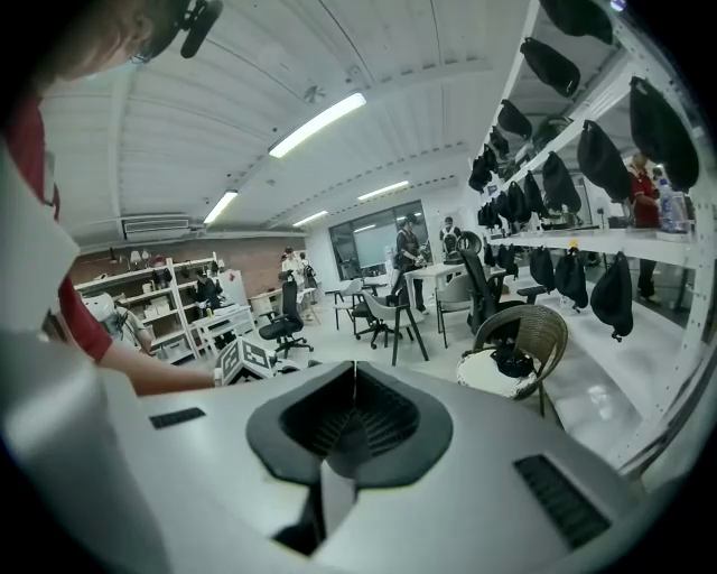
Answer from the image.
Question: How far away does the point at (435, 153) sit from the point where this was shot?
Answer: Approx. 266 cm

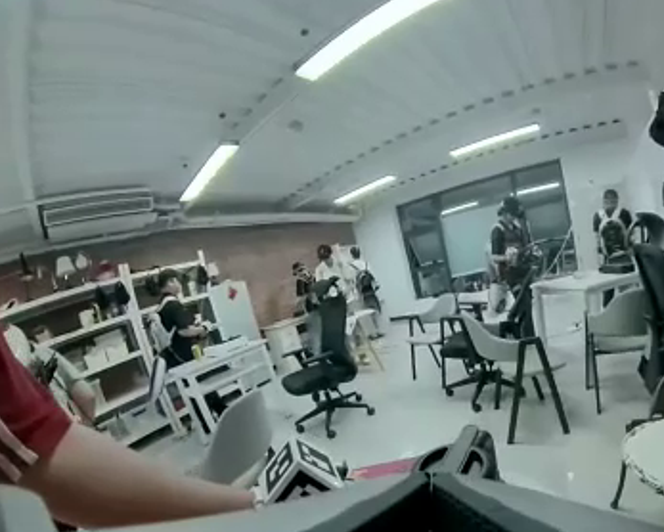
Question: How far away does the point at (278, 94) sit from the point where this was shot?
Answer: Approx. 253 cm

